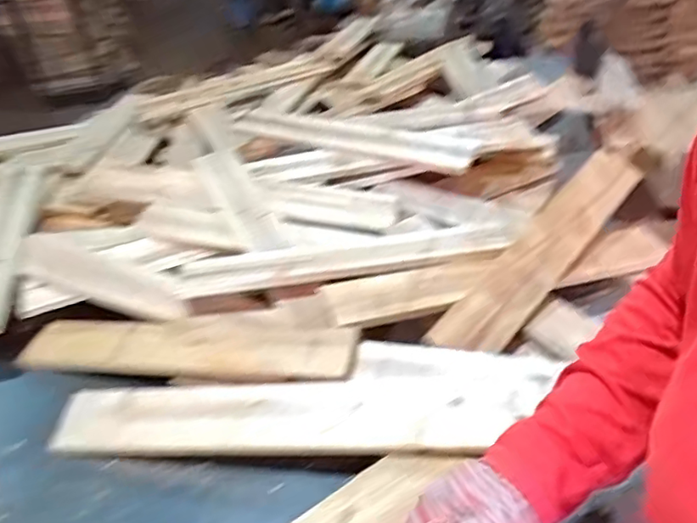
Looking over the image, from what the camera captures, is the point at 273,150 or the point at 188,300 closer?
the point at 188,300

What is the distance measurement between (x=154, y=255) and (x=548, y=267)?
59.9 centimetres

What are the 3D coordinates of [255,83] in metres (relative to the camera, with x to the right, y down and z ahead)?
(-0.239, -0.454, 1.418)

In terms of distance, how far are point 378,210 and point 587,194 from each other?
325mm

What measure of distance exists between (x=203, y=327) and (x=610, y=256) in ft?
1.935

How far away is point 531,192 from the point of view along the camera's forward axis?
1019mm

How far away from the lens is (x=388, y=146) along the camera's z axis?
1.010m

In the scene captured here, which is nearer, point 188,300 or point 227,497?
point 227,497

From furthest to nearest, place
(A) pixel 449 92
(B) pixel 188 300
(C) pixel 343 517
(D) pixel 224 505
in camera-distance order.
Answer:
(A) pixel 449 92 > (B) pixel 188 300 > (D) pixel 224 505 > (C) pixel 343 517

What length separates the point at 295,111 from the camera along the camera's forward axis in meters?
1.305

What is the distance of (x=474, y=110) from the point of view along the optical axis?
1066 mm

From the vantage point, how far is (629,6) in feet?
7.488

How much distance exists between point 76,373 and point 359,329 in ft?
1.296

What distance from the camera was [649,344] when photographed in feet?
1.320

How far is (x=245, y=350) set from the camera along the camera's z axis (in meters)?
0.698

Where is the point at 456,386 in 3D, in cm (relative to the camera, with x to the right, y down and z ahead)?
(11.6, 13.5, 60.6)

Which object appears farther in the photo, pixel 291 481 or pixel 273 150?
pixel 273 150

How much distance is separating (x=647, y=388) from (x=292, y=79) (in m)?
1.228

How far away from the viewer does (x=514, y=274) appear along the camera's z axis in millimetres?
752

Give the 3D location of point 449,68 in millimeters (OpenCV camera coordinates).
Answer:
(254, -486, 1410)

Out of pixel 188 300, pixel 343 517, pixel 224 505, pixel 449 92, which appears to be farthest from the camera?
pixel 449 92

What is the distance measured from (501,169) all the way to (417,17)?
3.254 ft

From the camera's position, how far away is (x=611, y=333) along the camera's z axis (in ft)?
1.392
